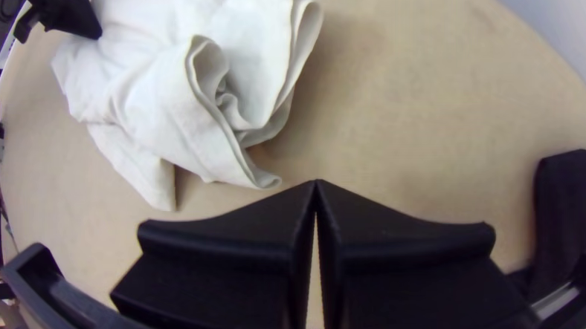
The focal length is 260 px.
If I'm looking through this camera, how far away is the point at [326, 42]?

178 mm

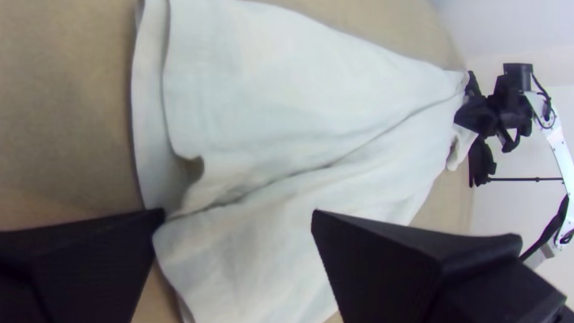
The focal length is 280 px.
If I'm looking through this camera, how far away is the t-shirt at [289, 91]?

145 mm

